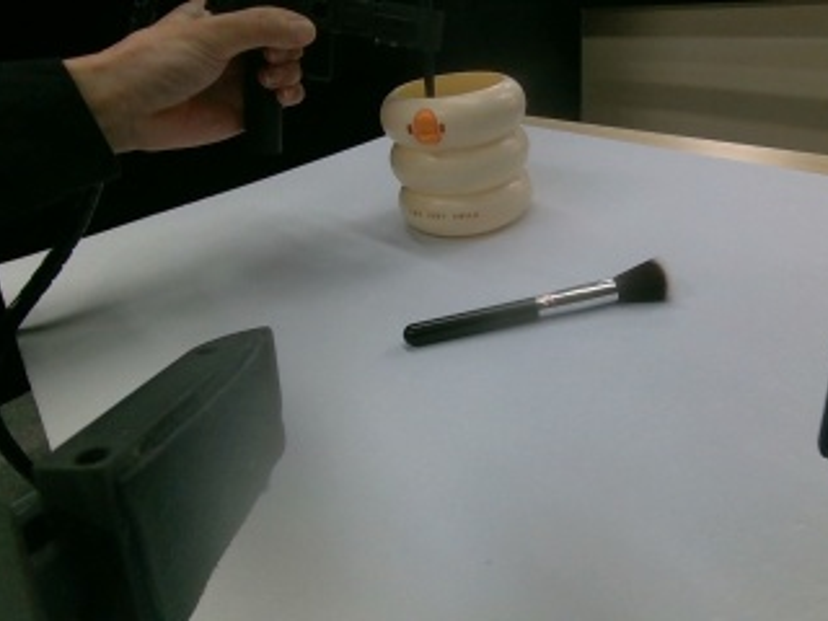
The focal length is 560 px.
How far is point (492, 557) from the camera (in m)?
0.195
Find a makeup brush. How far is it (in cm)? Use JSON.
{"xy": [637, 285], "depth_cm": 31.1}
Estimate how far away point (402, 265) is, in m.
0.388
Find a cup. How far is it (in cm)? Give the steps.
Position in the image: (459, 153)
Edges: (392, 159), (526, 148)
Span in pixels = √((526 − 392)² + (159 − 148)²) = 134 px
Actual span ≈ 9.5 cm
Depth = focal length × actual span / span in pixels = 560 × 9.5 / 134 = 39.7 cm
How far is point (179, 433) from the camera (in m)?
0.062
